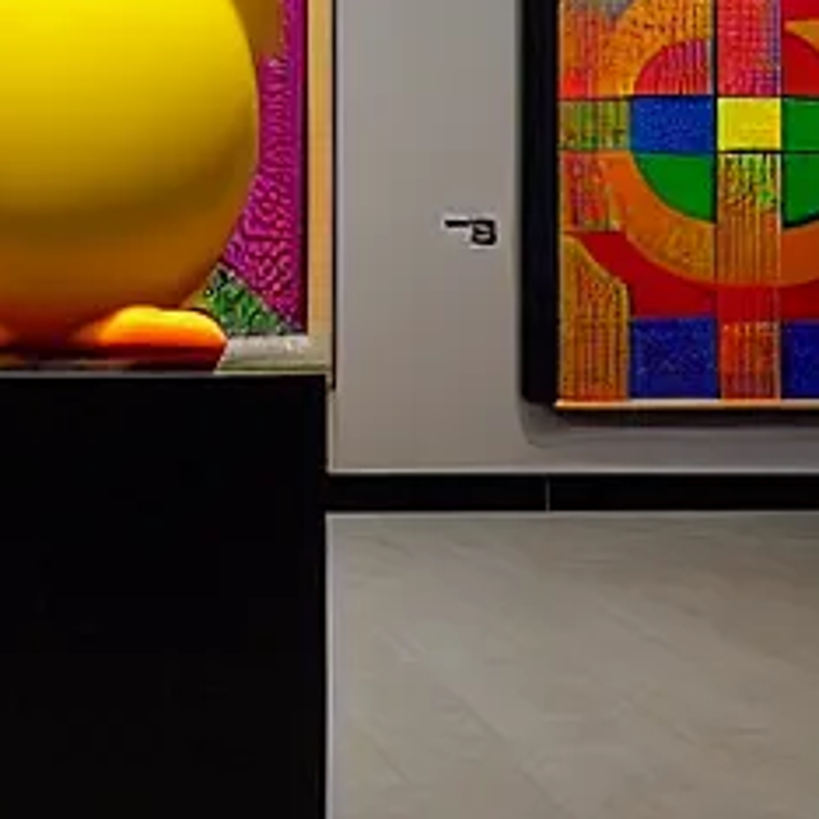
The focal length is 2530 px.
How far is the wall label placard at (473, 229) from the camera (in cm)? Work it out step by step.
Edges: (442, 229), (498, 232)
Actual size ≈ 22.2 cm
Apparent size = sqrt((498 - 442)^2 + (232 - 229)^2) = 56 px
Depth = focal length * actual size / apparent size = 2530 * 22.2 / 56 = 1003.0 cm
